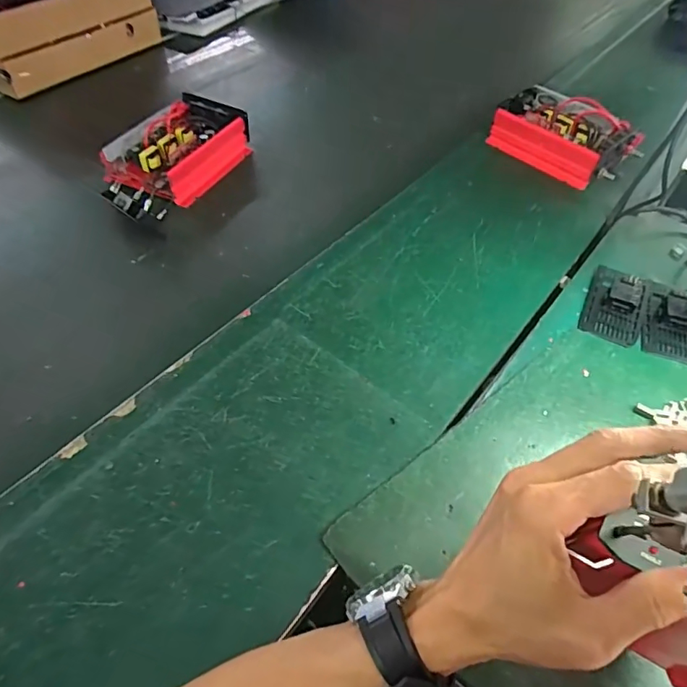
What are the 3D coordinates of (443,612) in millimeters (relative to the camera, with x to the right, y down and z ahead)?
(53, 143, 261)

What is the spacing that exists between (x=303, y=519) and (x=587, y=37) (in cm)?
142.7

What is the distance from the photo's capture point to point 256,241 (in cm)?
71.0

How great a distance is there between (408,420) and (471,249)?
1.017 ft

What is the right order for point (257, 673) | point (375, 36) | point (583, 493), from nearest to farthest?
point (583, 493) → point (257, 673) → point (375, 36)

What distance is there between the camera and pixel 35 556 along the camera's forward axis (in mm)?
437

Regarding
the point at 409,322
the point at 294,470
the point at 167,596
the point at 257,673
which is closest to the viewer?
the point at 257,673

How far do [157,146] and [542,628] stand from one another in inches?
31.54

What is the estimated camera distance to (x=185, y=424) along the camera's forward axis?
519 mm

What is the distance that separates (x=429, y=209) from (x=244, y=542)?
0.55 metres

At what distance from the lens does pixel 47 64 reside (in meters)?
0.91

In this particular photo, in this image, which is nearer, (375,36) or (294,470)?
(294,470)

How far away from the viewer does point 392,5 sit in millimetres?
1439

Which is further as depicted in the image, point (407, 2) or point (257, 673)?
point (407, 2)

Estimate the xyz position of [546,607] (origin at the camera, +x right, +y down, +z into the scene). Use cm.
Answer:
(9.6, 12.5, 23.2)

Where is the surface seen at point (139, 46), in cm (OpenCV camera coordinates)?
(-43.5, -63.3, 104.7)

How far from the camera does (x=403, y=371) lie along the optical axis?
1.908ft

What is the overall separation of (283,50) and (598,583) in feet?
4.37

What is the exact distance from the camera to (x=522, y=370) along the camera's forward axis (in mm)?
581

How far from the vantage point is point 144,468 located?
0.49 meters

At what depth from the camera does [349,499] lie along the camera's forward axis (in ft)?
1.58

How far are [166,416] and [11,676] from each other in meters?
0.24

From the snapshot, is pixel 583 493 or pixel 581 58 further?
pixel 581 58
